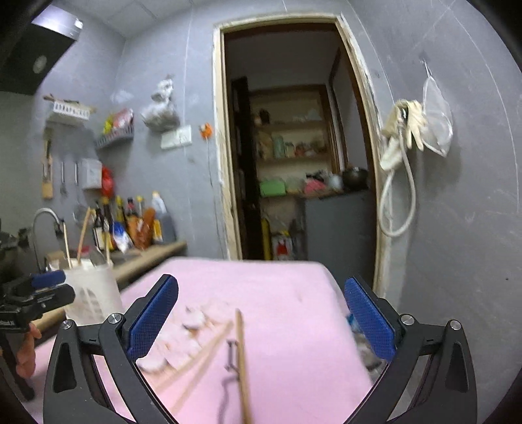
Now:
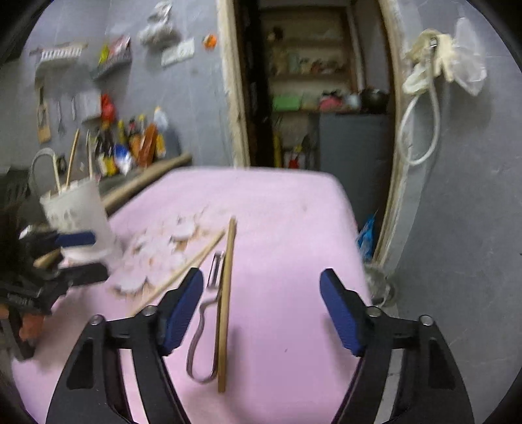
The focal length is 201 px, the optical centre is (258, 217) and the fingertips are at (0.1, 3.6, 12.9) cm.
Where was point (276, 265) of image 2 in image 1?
[284, 349]
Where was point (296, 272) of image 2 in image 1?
[303, 354]
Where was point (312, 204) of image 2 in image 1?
[307, 294]
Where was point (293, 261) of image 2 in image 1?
[299, 345]
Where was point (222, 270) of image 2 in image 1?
[236, 355]
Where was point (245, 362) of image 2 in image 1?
out of view
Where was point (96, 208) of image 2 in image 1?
[114, 292]
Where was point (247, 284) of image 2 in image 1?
[262, 366]
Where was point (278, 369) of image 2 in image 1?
out of view
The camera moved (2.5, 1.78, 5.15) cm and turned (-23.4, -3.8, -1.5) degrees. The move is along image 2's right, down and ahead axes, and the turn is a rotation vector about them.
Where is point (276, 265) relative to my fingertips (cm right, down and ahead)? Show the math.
In image 1: (284, 349)
Lens distortion: too large to triangulate
Estimated depth ≈ 21.2 cm
Right of the camera = (x - centre x) * depth / focal length = (276 - 258) * 21.2 / 201 = 1.9 cm
Down from the camera = (y - centre y) * depth / focal length = (265 - 217) * 21.2 / 201 = 5.1 cm
From the fingertips = (right, down, depth) - fingertips = (1.9, 5.1, 21.2) - (0.1, 3.6, 12.9) = (1.8, 1.5, 8.3) cm
Is that point where the fingertips would close? no
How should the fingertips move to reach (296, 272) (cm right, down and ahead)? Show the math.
In image 1: (303, 354)
Lens distortion: too large to triangulate
Estimated depth ≈ 19.9 cm
Right of the camera ≈ 3.9 cm
Down from the camera ≈ 5.7 cm
From the fingertips = (right, down, depth) - fingertips = (3.9, 5.7, 19.9) - (0.1, 3.6, 12.9) = (3.8, 2.1, 7.0) cm
Is that point where the fingertips would close? no
